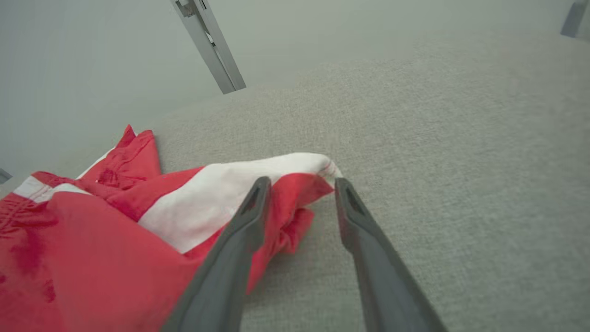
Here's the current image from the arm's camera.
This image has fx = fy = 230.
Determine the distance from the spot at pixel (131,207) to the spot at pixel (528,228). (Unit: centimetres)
Straight line: 24.3 centimetres.
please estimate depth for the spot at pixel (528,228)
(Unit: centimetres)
11.4 centimetres, roughly.
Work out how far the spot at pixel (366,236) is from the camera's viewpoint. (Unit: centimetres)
7.3 centimetres or so.
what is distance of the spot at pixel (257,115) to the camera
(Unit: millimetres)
Roughly 269 millimetres.
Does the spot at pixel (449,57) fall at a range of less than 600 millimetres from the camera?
yes
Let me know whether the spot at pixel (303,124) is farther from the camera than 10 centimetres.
yes
